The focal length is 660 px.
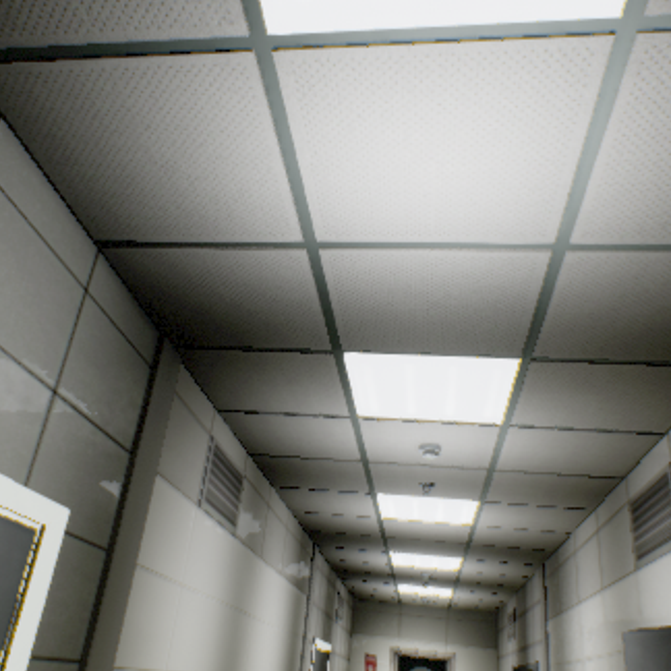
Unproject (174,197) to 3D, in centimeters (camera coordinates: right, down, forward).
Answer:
(-64, -54, 260)

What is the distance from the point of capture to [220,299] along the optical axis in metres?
3.28

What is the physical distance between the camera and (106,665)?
123 inches

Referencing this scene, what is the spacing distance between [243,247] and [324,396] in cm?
163

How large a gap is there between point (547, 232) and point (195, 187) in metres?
1.37

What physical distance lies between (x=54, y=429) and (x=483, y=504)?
4535 mm

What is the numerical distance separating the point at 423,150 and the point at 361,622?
13.6 meters

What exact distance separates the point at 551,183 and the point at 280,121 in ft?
3.16

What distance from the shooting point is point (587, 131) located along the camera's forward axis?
7.00 ft

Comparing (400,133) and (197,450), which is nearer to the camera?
(400,133)

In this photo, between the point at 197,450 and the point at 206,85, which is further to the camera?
the point at 197,450

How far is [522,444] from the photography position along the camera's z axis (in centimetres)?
469

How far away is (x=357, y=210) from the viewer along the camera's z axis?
2.57 meters

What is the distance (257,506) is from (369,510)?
1.44 metres

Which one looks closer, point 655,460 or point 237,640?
point 655,460

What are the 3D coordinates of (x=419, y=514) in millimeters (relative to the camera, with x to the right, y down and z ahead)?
(855, 1850, 6858)

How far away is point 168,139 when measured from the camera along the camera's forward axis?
7.59 ft

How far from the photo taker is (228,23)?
1.88 m

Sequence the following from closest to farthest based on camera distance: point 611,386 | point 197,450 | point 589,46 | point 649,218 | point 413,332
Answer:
point 589,46
point 649,218
point 413,332
point 611,386
point 197,450

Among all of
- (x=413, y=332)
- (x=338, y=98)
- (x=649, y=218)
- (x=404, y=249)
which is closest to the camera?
(x=338, y=98)

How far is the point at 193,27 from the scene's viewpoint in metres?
1.90

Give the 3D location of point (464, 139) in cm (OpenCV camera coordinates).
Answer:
(42, -64, 219)

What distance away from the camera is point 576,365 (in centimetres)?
355
